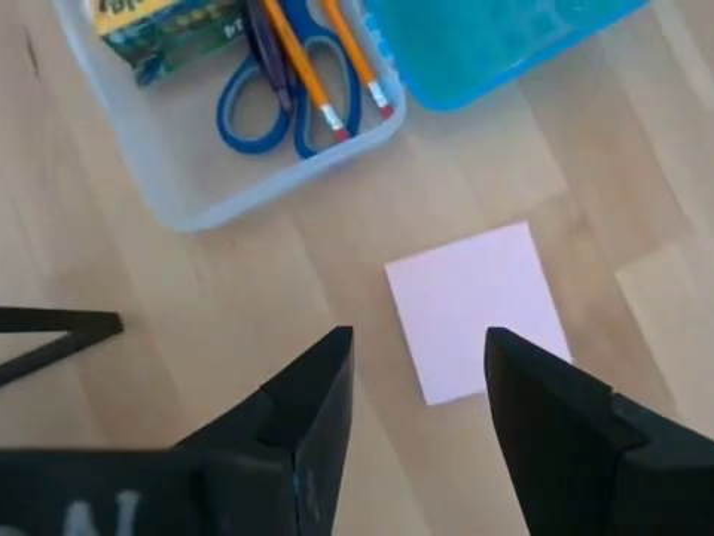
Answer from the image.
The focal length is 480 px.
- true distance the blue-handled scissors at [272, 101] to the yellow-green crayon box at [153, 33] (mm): 66
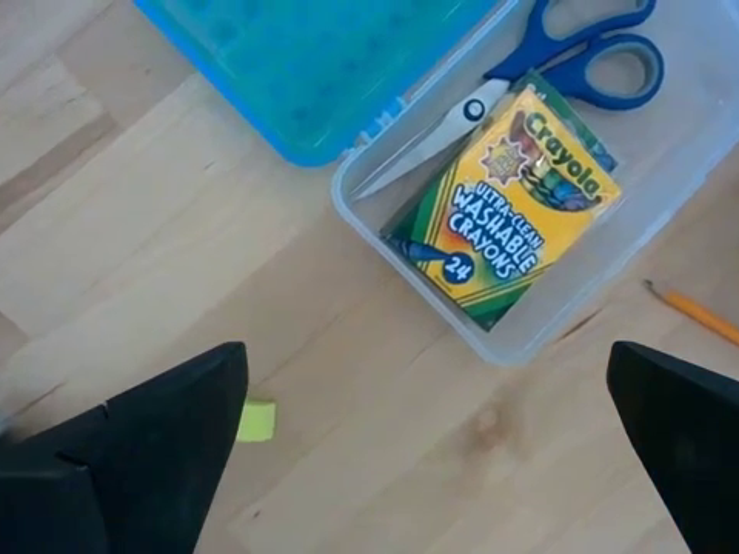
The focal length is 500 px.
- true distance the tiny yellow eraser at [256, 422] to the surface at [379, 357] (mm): 76
